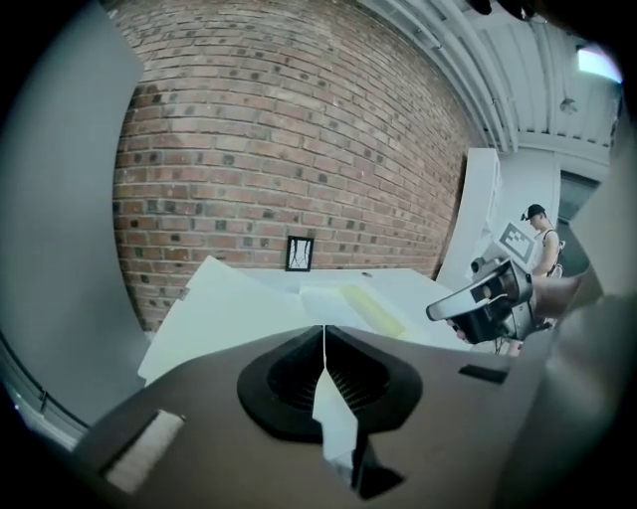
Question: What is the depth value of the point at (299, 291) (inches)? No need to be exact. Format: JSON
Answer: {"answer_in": 19}

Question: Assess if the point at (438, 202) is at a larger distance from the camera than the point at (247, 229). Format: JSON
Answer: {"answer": true}

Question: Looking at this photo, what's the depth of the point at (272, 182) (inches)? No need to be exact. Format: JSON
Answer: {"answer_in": 20}

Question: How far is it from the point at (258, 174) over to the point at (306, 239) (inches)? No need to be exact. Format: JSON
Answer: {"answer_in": 12}

